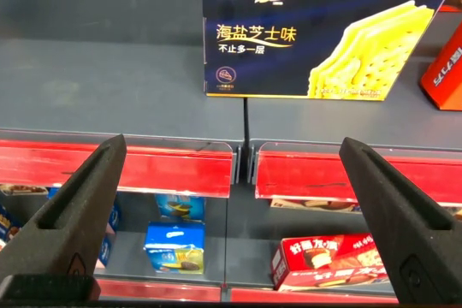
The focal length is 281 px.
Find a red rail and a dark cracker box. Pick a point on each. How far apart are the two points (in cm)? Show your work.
Red rail: at (156, 167), depth ≈ 22.1 cm
Dark cracker box: at (318, 47), depth ≈ 21.5 cm
Gap in the image plane ≈ 15.6 cm
Depth gap = 22.1 − 21.5 = 0.6 cm
Distance = √(gap in the image plane² + depth gap²) = √(15.6² + 0.6²) = 15.6 cm
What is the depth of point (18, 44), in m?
0.31
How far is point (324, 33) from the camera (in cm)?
20.6
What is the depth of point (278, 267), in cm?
50.0
